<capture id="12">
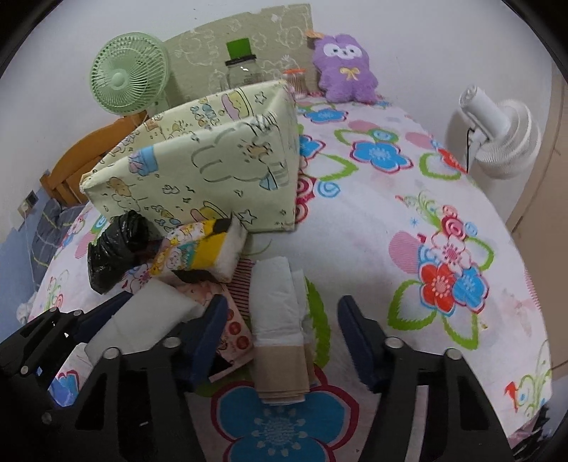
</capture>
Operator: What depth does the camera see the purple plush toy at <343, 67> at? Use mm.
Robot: 349 mm
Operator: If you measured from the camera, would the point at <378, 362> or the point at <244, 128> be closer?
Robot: The point at <378, 362>
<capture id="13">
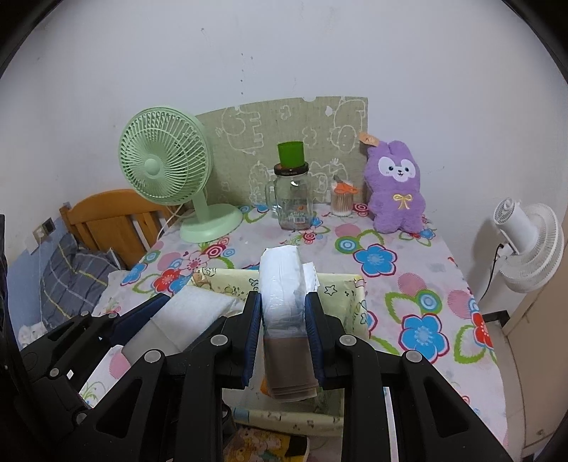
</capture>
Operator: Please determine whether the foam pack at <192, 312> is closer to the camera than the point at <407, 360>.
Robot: No
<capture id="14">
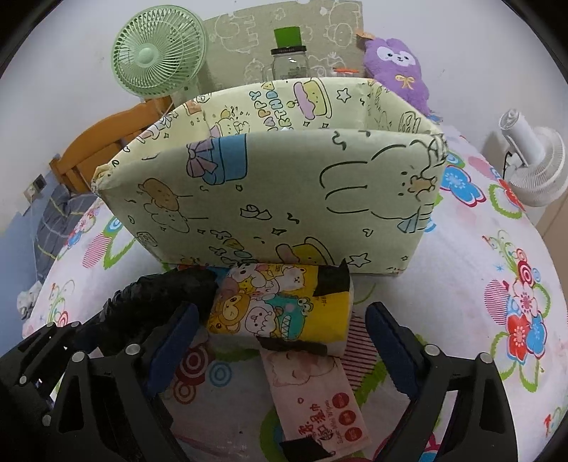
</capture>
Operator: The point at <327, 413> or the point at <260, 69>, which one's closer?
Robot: The point at <327, 413>
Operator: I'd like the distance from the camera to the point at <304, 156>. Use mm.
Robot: 74 mm
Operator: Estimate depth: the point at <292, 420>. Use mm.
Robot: 83 mm
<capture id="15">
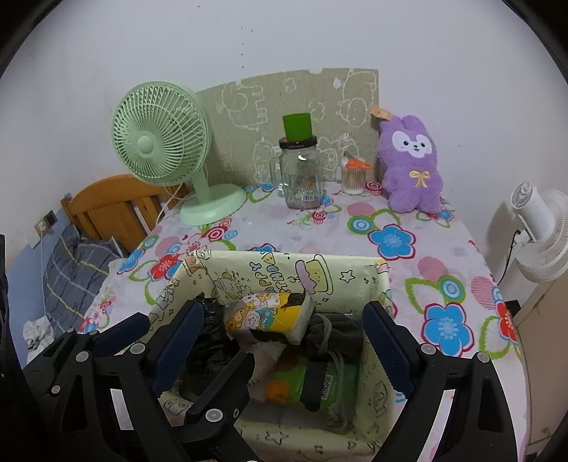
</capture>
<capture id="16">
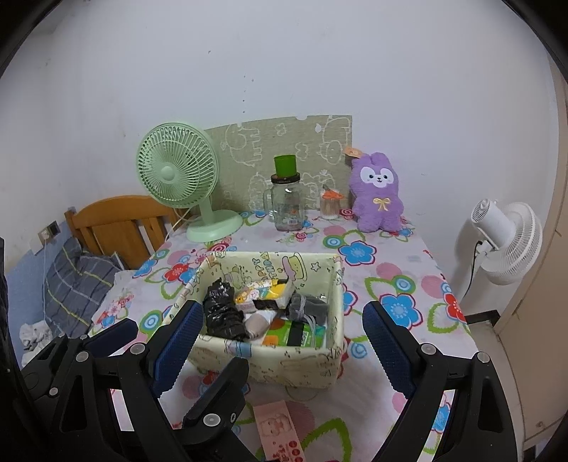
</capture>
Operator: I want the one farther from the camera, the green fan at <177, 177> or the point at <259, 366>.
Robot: The green fan at <177, 177>
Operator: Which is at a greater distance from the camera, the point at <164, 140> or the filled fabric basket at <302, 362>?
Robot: The point at <164, 140>
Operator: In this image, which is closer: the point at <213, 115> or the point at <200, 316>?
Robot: The point at <200, 316>
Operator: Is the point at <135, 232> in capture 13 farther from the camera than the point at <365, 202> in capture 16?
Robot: Yes
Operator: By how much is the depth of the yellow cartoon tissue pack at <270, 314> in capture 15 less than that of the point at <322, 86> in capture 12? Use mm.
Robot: 223 mm
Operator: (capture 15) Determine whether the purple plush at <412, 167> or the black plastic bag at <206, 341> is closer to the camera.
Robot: The black plastic bag
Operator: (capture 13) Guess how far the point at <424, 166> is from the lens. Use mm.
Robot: 468 mm
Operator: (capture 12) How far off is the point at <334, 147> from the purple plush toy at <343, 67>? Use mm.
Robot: 280 mm
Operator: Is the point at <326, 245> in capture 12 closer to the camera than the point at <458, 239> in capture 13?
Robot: Yes
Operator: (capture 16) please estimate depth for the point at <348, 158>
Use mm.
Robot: 575 mm
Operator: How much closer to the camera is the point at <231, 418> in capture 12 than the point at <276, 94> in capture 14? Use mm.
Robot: 80 mm
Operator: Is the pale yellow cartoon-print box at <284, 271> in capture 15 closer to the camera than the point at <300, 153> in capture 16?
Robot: Yes
